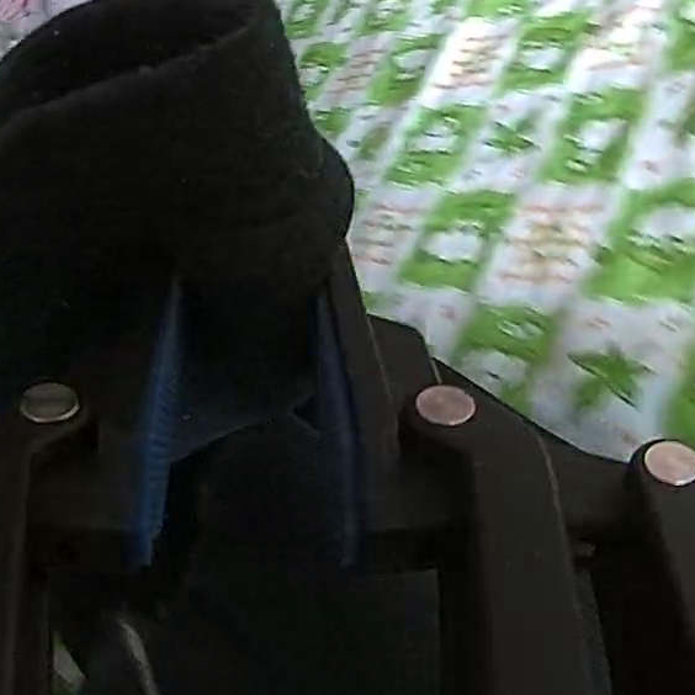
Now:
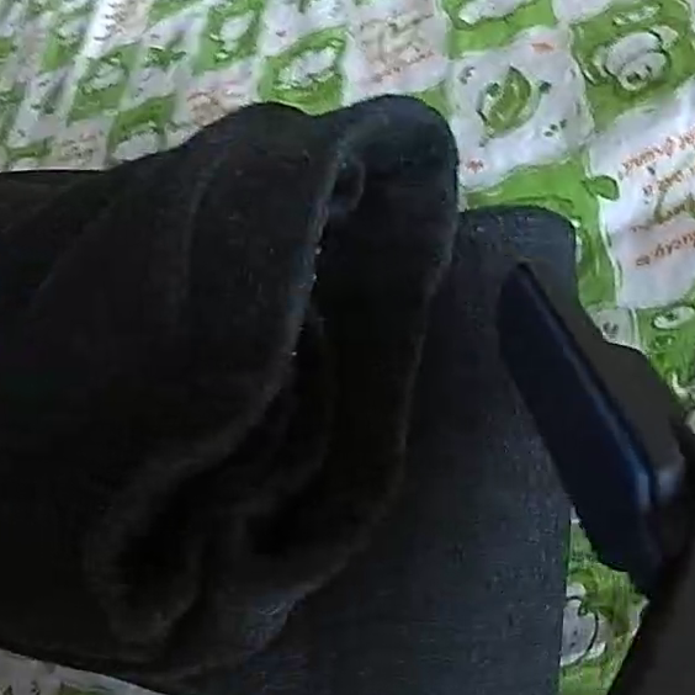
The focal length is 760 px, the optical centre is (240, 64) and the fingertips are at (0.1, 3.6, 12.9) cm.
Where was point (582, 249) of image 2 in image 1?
out of view
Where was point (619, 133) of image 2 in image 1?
out of view
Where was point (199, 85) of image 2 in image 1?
[542, 196]
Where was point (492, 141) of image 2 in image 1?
out of view
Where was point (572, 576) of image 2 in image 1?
out of view
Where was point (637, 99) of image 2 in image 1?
out of view
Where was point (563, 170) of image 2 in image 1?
out of view
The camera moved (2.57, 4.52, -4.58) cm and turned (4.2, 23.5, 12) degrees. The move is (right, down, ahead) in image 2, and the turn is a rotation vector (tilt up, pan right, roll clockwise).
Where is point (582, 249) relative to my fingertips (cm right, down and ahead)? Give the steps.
In image 1: out of view, so can't triangulate
Depth by eye ≈ 16.7 cm
Right of the camera ≈ 8.3 cm
Down from the camera ≈ 4.5 cm
Offset = (right, down, depth) - fingertips = (8.3, 4.5, 16.7) - (0.1, 3.6, 12.9) = (8.2, 0.9, 3.8) cm
Is that point where the fingertips would close? no
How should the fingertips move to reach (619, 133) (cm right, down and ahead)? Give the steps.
In image 1: out of view, so can't triangulate
Depth by eye ≈ 17.7 cm
Right of the camera ≈ 9.7 cm
Down from the camera ≈ 1.8 cm
Offset = (right, down, depth) - fingertips = (9.7, 1.8, 17.7) - (0.1, 3.6, 12.9) = (9.6, -1.8, 4.8) cm
Is that point where the fingertips would close? no
